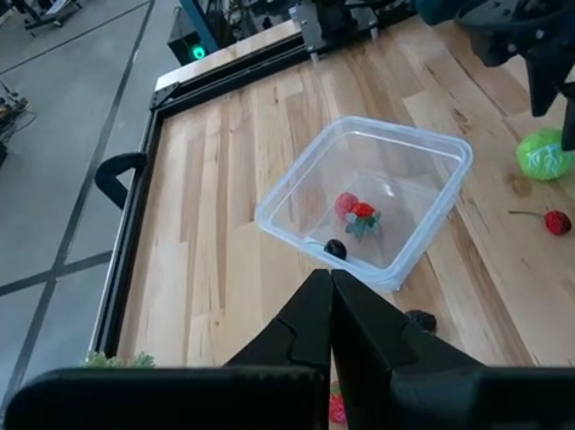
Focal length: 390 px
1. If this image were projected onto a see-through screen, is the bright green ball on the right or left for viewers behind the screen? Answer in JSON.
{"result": "left"}
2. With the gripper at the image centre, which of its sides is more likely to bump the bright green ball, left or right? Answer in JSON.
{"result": "right"}
